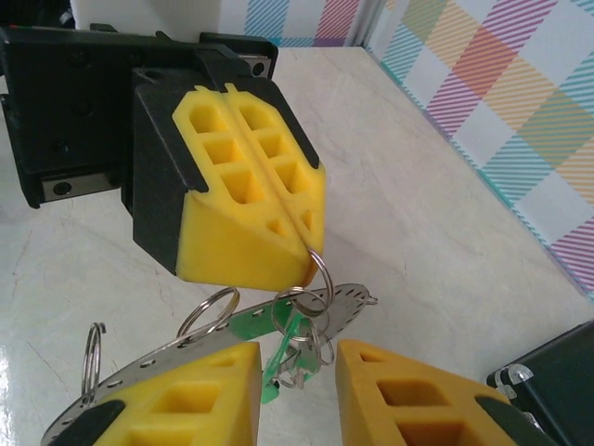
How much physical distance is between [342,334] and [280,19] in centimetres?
65.1

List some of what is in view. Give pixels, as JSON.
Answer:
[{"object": "keyring", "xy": [329, 278]}, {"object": "green key", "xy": [277, 360]}]

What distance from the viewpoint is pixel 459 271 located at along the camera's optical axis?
50.2 centimetres

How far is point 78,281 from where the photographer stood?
1.207 ft

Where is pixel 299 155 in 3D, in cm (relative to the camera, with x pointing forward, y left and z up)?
(12.0, -0.2, 2.3)

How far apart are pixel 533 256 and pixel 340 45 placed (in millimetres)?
630

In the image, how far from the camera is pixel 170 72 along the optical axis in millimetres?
116

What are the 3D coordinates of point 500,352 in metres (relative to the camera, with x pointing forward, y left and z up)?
(0.441, -0.254, -0.156)

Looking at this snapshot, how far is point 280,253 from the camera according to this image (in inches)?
3.93

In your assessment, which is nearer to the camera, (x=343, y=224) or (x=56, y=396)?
(x=56, y=396)

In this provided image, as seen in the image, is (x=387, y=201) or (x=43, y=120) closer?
(x=43, y=120)

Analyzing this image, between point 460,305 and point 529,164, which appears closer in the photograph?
point 460,305

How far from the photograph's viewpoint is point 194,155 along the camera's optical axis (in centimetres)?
9.8

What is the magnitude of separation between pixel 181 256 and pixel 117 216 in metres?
0.36

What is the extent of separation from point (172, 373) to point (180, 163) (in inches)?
2.01

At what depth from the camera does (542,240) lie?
0.61 m

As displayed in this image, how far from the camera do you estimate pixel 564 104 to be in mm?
538

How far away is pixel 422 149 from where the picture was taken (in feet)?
2.13
